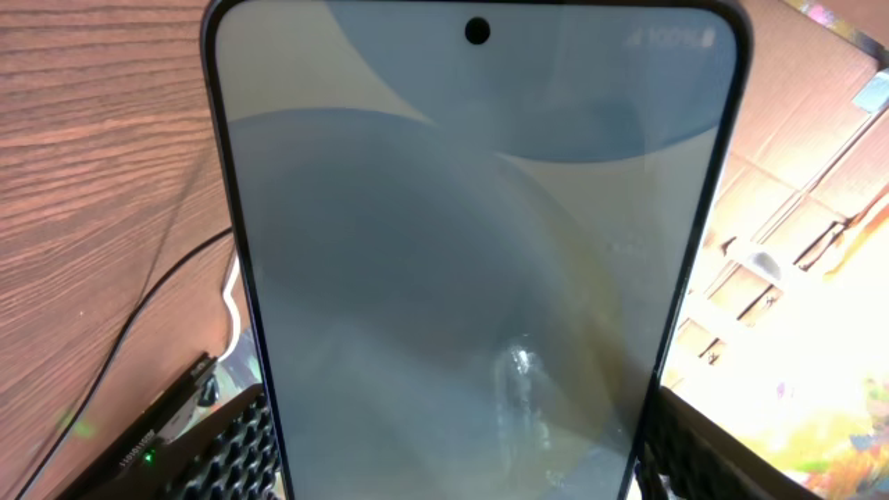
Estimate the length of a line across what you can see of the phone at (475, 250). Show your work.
Physical span ≈ 7.6 cm
Edges: (239, 250), (695, 250)
Apparent span = 695 - 239 = 456 px
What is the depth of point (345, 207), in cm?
7.2
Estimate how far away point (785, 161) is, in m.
0.77
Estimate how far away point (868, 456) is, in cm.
100.6
